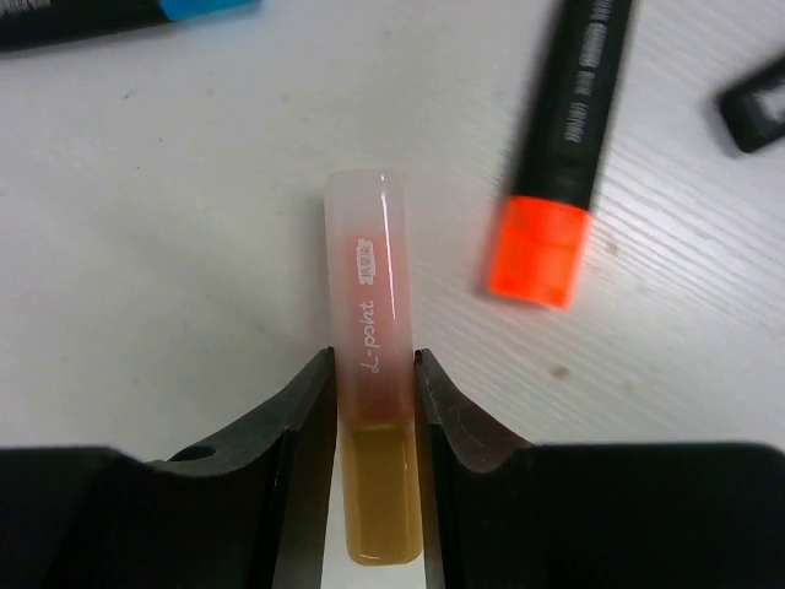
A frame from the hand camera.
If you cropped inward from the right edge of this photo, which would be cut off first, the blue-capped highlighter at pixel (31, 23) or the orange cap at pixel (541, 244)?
the orange cap
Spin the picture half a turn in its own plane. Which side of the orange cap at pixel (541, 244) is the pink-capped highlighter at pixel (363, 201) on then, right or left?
right
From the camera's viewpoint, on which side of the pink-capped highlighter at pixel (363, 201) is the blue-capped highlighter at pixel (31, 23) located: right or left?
left
